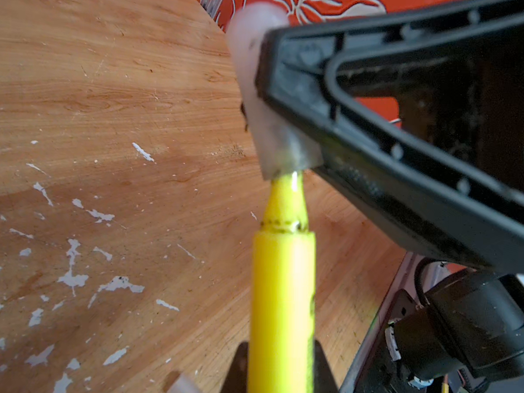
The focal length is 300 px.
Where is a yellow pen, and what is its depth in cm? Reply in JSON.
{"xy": [289, 384], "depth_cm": 6.0}
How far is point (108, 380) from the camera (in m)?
0.185
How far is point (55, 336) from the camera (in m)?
0.183
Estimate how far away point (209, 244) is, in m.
0.293
